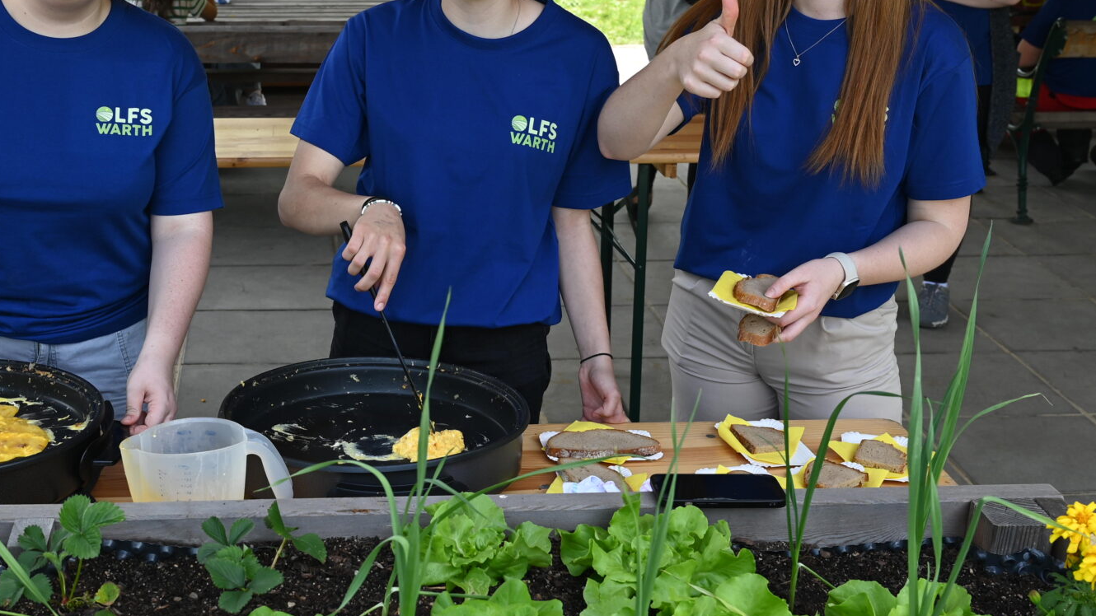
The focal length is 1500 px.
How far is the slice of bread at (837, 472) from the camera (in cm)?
211.5
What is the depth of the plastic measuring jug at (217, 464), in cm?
187.8
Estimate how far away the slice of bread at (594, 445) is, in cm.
225.4
